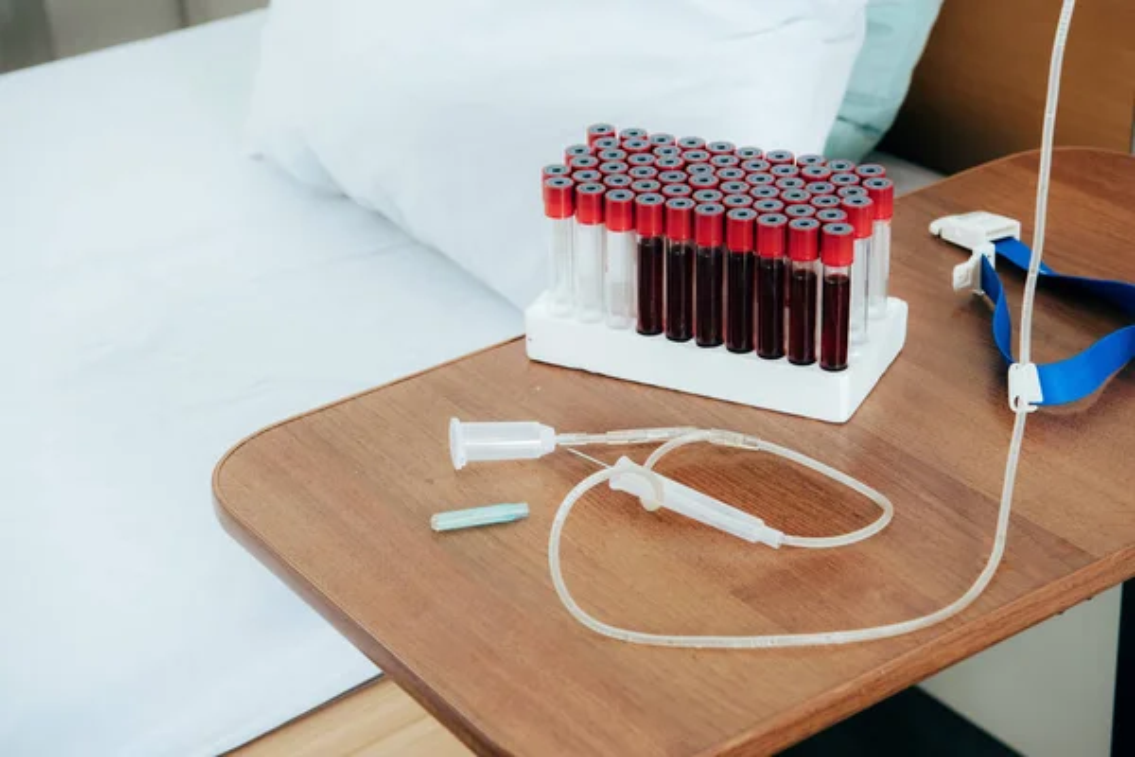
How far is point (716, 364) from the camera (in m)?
1.368
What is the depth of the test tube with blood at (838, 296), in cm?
131.1
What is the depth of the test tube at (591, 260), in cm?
137.8
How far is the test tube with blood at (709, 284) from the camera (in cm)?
134.4
